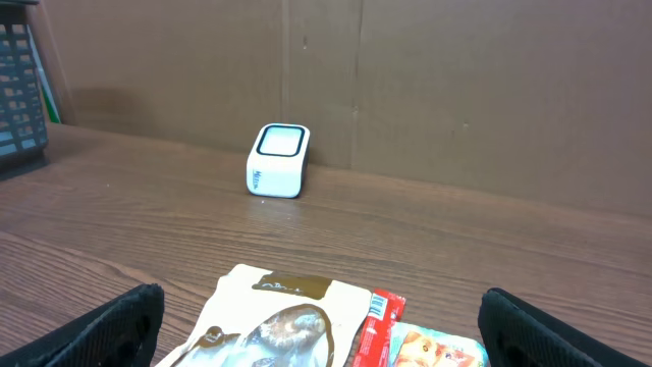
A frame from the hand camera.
Which way, left or right, should the red packet at (x=388, y=304) be dragged across the image to reach the white barcode scanner?
(A) left
(B) right
A

Against the teal packet at (x=424, y=347), is the white barcode scanner down or up in the picture?
(A) up
(B) down
A

To reach the white barcode scanner, which way would the teal packet at (x=424, y=347) need to slide across the image, right or left?
(A) left
(B) right
A

